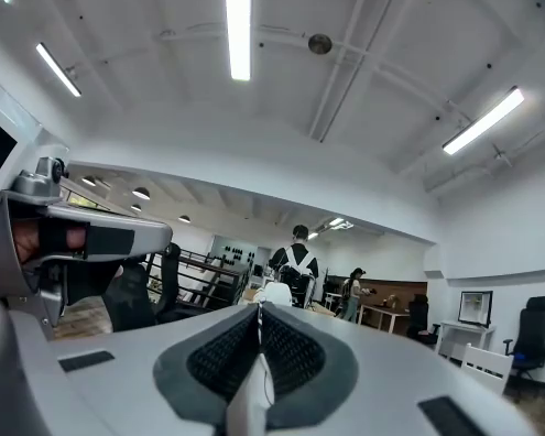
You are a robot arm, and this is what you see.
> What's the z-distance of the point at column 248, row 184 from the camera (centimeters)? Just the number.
229
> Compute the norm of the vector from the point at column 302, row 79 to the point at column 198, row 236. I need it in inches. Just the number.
212
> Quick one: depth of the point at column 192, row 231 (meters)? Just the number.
5.54
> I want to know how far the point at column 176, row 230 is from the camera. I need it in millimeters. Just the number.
5470
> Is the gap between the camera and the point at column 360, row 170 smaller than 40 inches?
Nope
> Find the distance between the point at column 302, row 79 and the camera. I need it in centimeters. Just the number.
182
